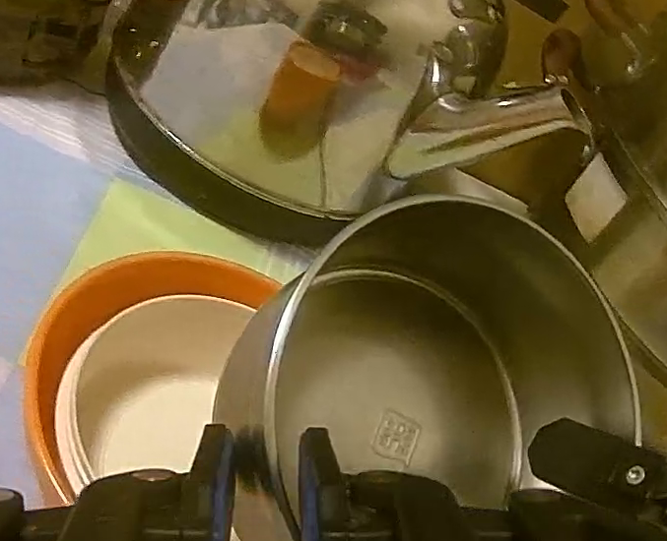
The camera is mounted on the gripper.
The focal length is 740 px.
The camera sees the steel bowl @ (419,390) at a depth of 21.6 centimeters.
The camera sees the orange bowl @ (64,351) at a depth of 24.5 centimeters.
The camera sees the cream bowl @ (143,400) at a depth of 29.2 centimeters.
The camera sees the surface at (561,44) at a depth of 46.7 centimeters.
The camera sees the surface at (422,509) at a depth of 9.6 centimeters.
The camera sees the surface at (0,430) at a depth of 27.6 centimeters.
